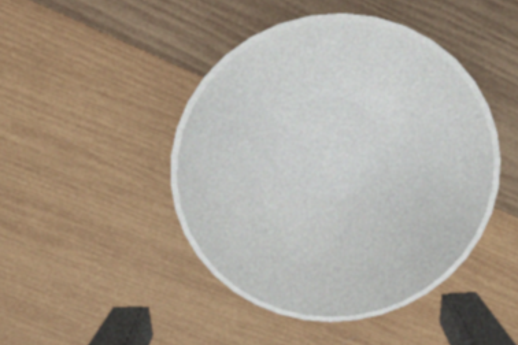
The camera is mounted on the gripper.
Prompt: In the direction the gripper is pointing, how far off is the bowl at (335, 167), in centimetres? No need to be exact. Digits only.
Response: 18

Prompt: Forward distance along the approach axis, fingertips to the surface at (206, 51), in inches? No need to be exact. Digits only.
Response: 7

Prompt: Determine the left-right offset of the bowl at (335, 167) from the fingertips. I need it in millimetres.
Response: right by 29

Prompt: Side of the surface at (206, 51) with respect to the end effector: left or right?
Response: left

